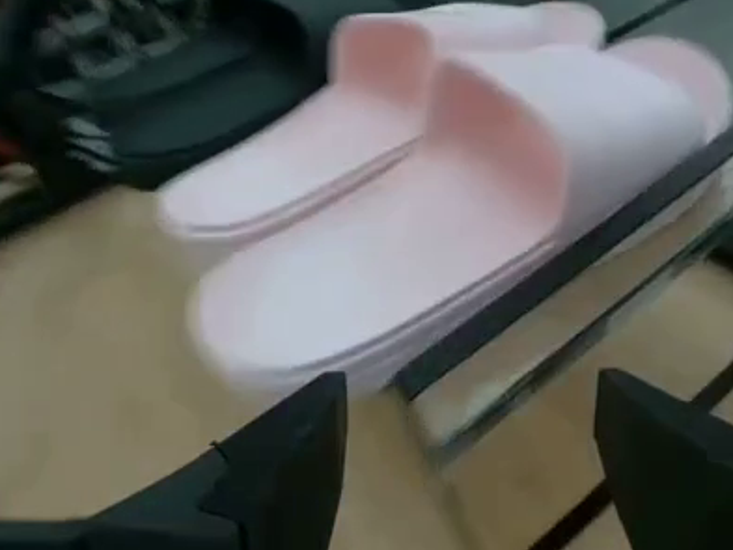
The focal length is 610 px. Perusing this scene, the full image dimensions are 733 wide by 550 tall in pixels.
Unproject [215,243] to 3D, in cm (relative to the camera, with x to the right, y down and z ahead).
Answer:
(-6.3, -1.3, 26.1)

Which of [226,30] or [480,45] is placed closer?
[480,45]

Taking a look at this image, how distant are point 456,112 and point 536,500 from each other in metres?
0.21

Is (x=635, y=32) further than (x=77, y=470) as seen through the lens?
Yes

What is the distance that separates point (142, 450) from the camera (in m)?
0.42

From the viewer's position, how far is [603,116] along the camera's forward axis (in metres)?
0.20

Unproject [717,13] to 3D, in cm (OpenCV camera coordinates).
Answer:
(141.0, -104.9, 233.0)

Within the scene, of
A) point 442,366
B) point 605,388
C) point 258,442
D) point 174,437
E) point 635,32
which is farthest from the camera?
point 635,32

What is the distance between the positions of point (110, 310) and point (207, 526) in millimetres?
529

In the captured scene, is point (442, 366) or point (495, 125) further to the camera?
point (495, 125)

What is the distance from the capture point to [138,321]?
1.708 feet

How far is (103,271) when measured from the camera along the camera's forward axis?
0.59 m

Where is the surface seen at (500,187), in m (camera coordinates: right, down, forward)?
(0.052, -0.034, 0.230)

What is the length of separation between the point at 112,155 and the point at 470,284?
232 millimetres

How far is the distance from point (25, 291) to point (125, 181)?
0.33 meters

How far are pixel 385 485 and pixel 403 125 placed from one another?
202 mm

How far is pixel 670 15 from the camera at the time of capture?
2415 mm

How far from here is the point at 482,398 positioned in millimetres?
203

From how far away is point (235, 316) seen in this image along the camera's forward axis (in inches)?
8.55

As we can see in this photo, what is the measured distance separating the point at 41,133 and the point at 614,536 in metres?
0.64

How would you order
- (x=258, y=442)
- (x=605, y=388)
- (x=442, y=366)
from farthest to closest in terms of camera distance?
(x=442, y=366) > (x=605, y=388) > (x=258, y=442)

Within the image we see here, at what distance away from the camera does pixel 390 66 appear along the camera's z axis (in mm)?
296

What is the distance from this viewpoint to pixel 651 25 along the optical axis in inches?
94.20
